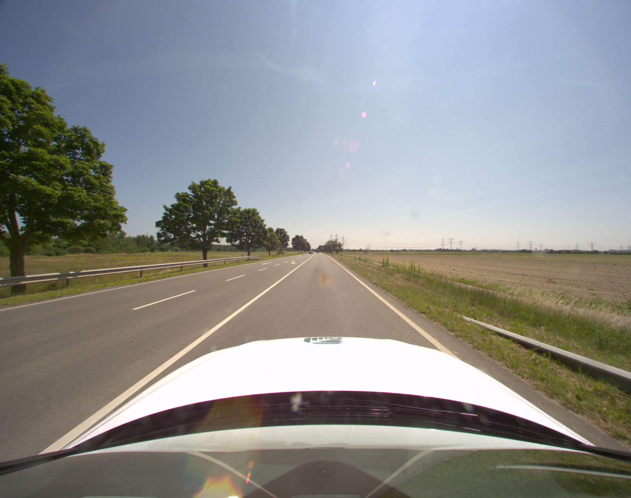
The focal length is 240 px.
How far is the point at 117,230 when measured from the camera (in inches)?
516

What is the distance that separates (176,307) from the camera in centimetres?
644

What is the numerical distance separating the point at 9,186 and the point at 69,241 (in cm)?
555

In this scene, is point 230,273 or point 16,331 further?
point 230,273

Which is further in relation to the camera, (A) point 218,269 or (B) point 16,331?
(A) point 218,269

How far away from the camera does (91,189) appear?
10.9 m

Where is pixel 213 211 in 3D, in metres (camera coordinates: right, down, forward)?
(-11.49, -3.88, 25.39)

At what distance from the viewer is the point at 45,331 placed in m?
4.67

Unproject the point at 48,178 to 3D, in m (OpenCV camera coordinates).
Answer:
(-10.32, -2.58, 8.96)

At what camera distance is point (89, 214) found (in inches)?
510

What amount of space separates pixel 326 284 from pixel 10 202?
1389 centimetres

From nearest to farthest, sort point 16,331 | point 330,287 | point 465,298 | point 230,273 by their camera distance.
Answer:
point 16,331 → point 465,298 → point 330,287 → point 230,273

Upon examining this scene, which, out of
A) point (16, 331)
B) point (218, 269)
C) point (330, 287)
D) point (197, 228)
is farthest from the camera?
point (197, 228)

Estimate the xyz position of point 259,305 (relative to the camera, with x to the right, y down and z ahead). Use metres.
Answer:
(-1.64, 1.57, 6.44)

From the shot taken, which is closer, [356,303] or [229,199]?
[356,303]

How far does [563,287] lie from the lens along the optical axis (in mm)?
15963

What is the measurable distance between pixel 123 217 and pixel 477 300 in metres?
15.3

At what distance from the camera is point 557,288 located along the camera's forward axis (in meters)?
15.8

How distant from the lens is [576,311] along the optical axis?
6.55m

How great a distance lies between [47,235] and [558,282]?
111 feet

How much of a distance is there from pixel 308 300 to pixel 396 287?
147 inches

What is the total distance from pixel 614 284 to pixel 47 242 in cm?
3589

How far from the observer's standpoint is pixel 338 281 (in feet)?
36.2
